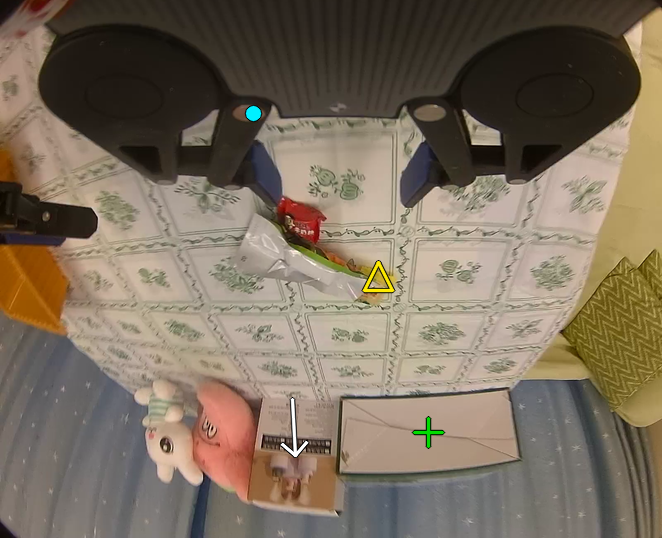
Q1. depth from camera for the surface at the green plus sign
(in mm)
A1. 405 mm

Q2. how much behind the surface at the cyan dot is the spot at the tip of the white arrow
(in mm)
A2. 358 mm

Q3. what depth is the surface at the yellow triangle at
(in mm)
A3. 268 mm

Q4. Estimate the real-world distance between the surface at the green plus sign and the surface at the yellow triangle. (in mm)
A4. 286 mm

